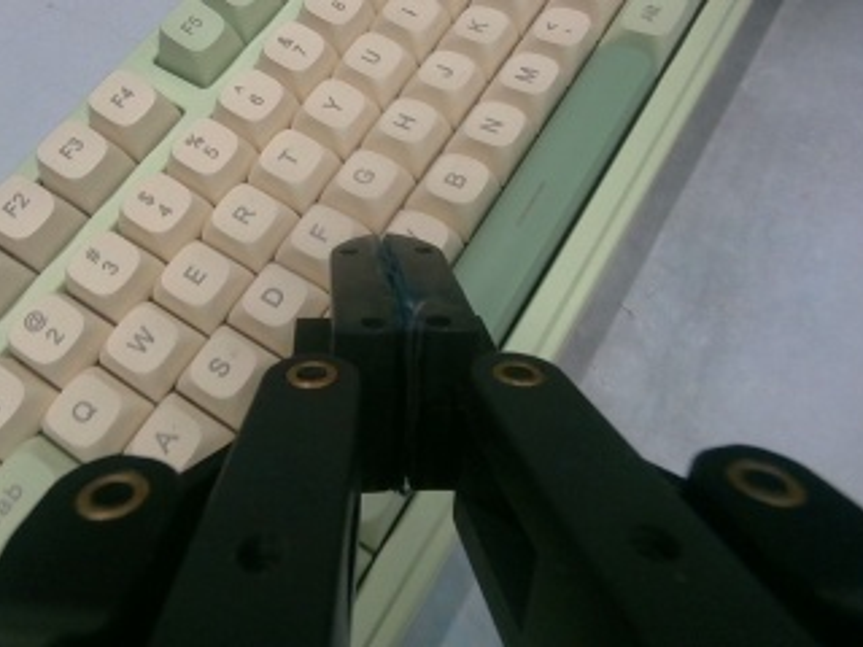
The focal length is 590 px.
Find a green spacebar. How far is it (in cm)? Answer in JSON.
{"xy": [516, 243], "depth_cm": 13.1}
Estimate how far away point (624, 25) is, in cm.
15.3
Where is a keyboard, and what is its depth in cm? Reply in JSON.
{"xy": [300, 125], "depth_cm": 14.9}
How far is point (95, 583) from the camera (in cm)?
5.2
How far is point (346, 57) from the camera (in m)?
0.15
